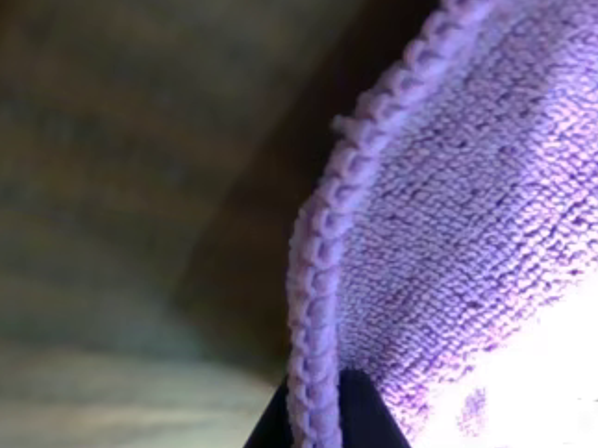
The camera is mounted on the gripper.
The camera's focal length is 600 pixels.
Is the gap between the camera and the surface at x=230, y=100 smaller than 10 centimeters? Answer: Yes
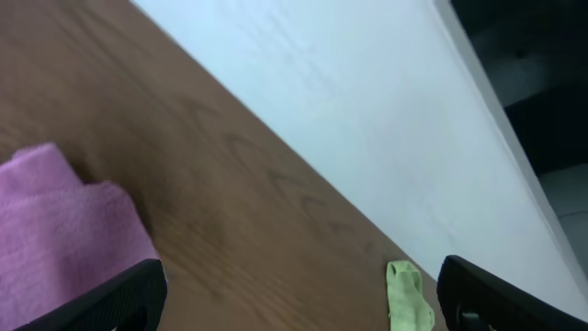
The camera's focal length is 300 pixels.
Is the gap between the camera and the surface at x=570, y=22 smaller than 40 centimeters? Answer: No
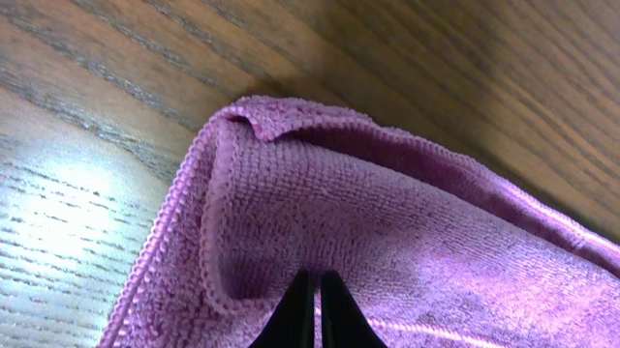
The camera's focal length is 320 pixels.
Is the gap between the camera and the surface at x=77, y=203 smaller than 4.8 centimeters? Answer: No
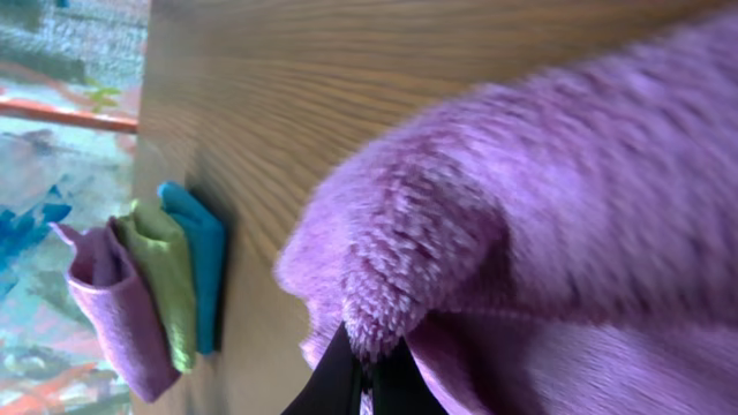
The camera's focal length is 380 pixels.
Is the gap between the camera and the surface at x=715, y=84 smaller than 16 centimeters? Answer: Yes
